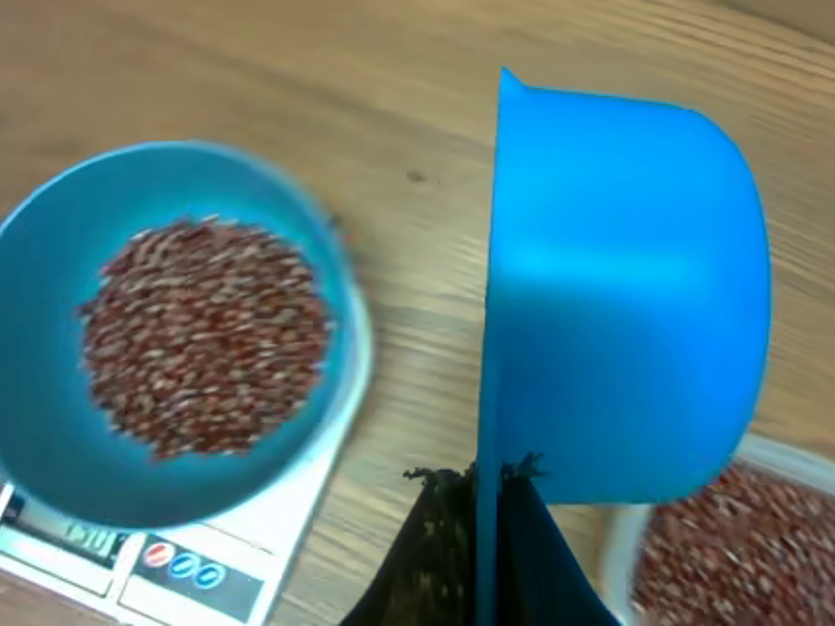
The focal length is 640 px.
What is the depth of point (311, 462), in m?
0.336
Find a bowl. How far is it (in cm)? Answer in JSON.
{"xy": [45, 443], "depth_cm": 28.0}
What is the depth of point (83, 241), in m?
0.305
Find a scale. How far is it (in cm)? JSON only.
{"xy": [198, 574], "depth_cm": 32.7}
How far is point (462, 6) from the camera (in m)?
0.416
